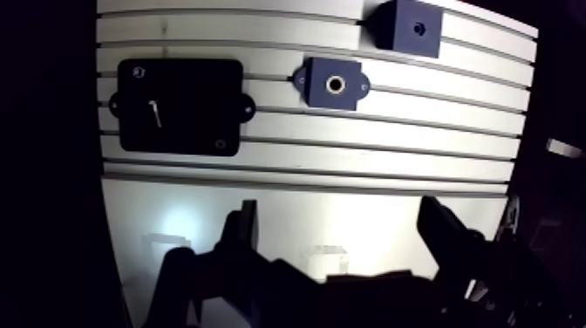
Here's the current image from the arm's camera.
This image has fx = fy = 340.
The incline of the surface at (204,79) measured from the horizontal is 1 deg.
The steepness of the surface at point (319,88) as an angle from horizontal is 2 deg.
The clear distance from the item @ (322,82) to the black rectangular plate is 80 millimetres.
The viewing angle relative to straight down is 19 deg.
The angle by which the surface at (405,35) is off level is 1 deg.
